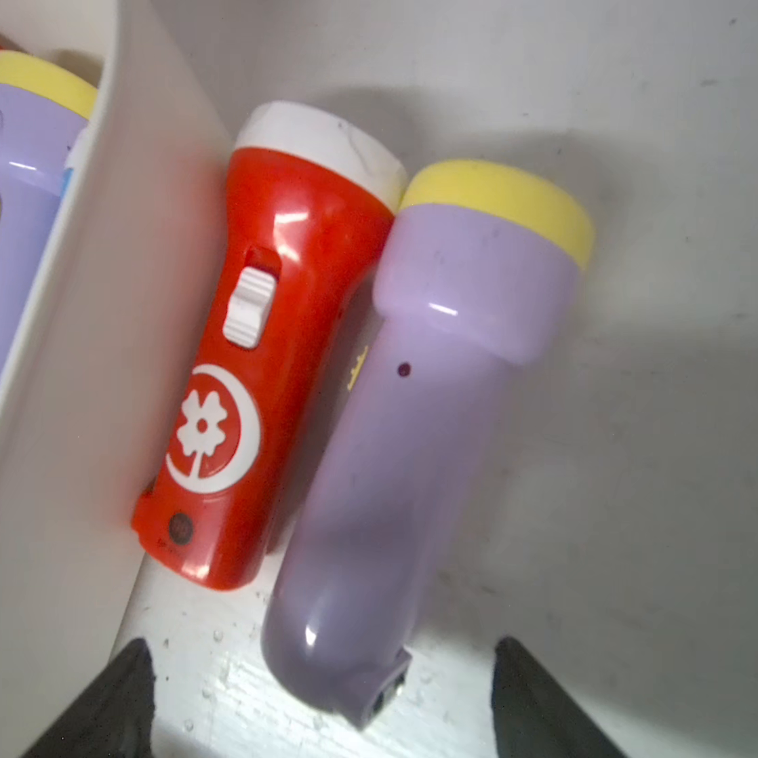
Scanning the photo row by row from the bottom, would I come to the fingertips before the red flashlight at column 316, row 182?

Yes.

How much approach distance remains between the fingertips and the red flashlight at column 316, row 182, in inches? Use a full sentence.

Along the gripper's pointing direction, the red flashlight at column 316, row 182 lies ahead of the fingertips by 2.1 inches.

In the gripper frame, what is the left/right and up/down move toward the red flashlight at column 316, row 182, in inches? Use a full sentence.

It's 0.1 inches left and 3.3 inches up in the gripper's frame.

